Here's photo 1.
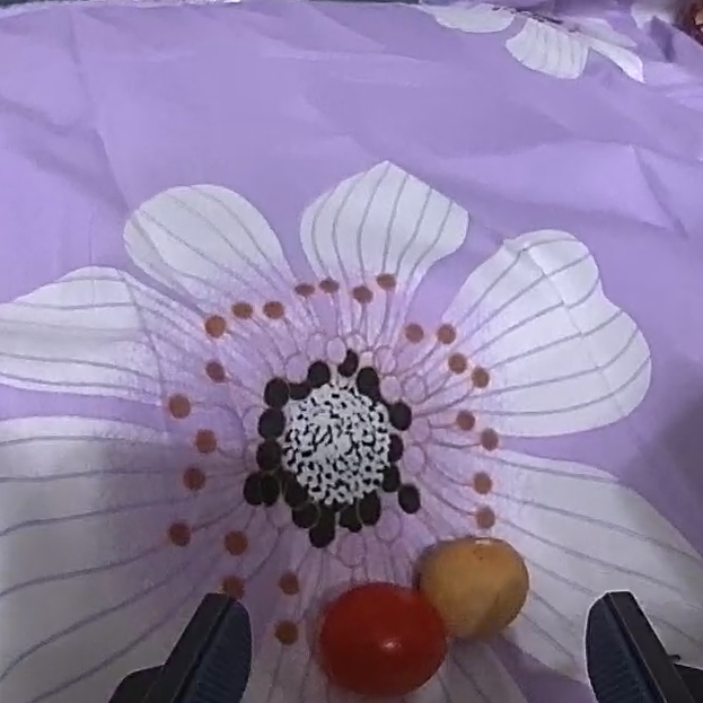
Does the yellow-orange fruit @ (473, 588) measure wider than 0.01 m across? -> yes
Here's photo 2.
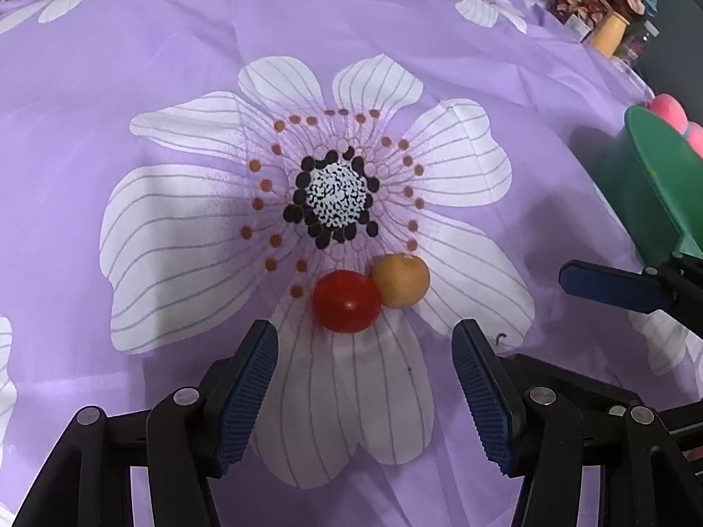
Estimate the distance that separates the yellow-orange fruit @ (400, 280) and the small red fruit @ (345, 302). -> 0.027 m
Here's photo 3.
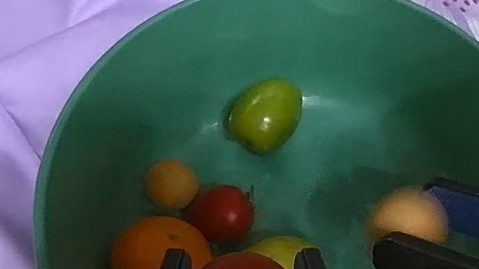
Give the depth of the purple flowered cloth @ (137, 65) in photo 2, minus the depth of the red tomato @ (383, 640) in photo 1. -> 0.045 m
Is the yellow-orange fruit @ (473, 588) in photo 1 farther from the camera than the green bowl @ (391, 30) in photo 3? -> no
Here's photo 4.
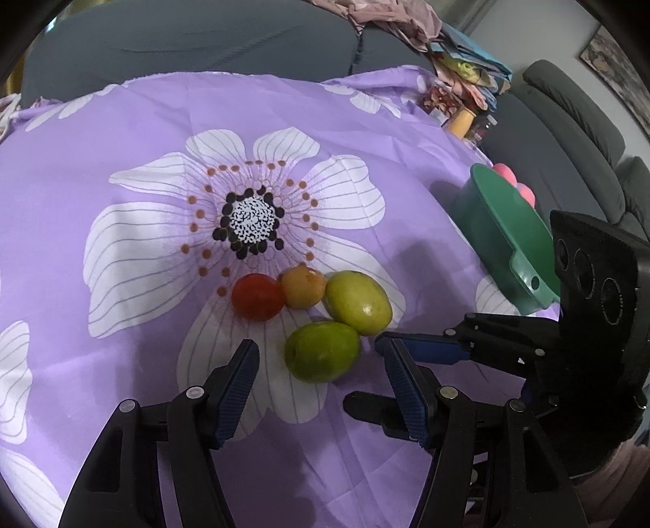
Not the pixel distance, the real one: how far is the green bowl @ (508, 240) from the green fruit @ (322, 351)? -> 0.185 m
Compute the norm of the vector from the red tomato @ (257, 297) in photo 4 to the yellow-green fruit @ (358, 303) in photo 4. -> 0.056 m
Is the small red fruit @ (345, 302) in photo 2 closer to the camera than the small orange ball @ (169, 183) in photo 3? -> yes
